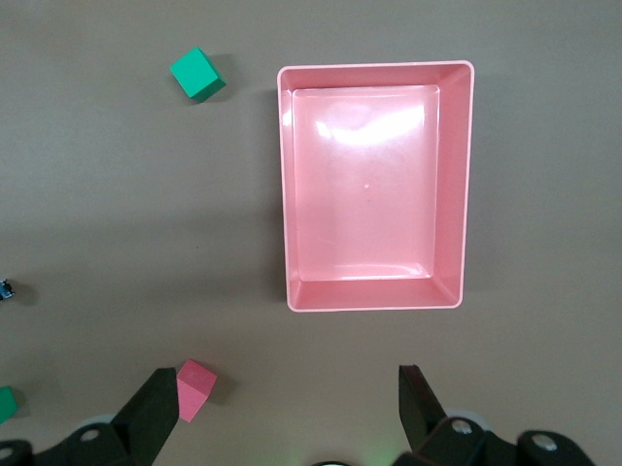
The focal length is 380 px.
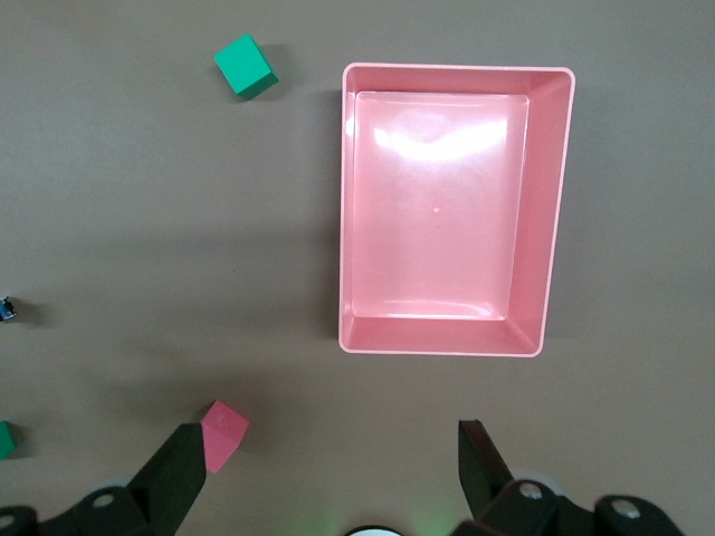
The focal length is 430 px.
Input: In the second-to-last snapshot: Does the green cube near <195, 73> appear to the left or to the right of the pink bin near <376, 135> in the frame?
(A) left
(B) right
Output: A
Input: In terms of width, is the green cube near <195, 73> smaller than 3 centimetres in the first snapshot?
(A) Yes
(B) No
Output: B
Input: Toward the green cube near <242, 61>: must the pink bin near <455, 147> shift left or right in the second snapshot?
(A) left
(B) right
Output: A
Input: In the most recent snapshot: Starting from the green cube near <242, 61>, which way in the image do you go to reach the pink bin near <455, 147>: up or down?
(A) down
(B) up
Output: A
